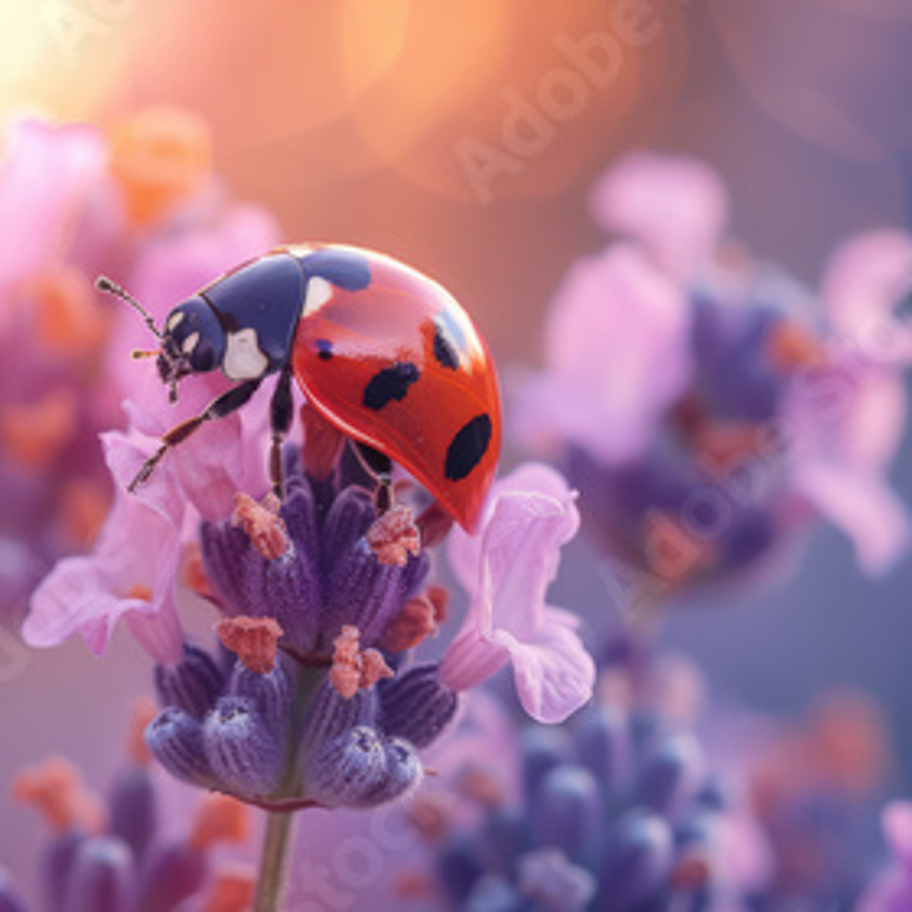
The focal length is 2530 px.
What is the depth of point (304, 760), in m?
0.051
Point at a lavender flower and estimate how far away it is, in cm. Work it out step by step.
Location: (311, 613)
Opposite edges: (50, 581), (584, 653)
Size in pixels = sqrt((584 - 50)**2 + (653 - 581)**2) = 539 px
Physical size ~ 1.1 cm
Distance from the camera = focal length * physical size / size in pixels = 2530 * 1.1 / 539 = 5.2 cm
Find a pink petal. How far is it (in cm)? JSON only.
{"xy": [522, 600], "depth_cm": 5.2}
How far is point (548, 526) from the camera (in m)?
0.051
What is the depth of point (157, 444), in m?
0.052
